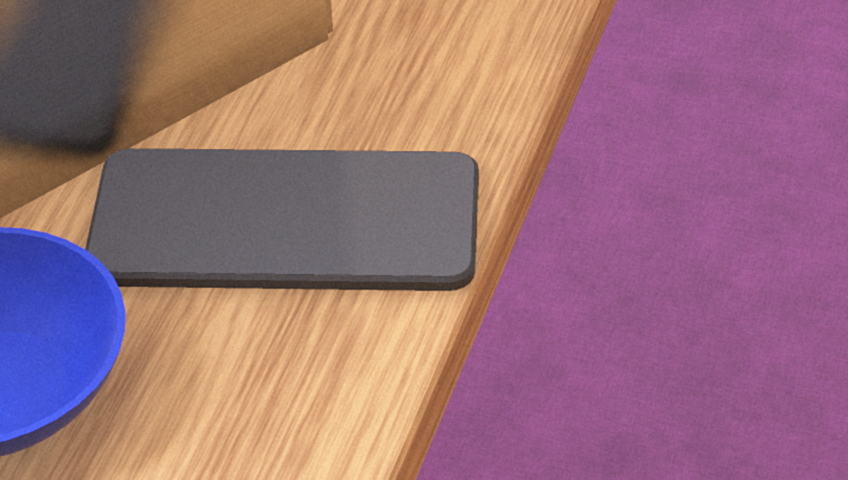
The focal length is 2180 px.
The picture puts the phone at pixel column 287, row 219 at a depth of 89 centimeters.
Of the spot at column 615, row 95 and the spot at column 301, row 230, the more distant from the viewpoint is the spot at column 615, row 95.
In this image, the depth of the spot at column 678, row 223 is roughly 201 centimeters.
